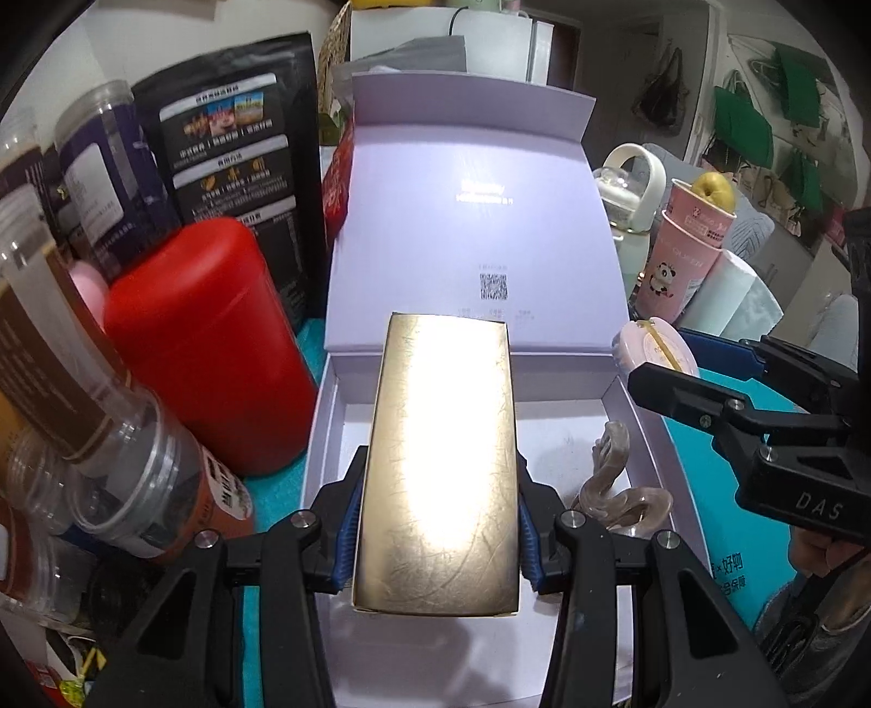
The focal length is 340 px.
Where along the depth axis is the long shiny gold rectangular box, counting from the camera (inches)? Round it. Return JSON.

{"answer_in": 4}

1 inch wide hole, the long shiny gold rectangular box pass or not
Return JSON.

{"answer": false}

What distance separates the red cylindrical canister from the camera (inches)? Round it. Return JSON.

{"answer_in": 5}

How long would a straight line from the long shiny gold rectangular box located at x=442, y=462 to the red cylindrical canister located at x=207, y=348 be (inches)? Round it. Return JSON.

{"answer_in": 5}

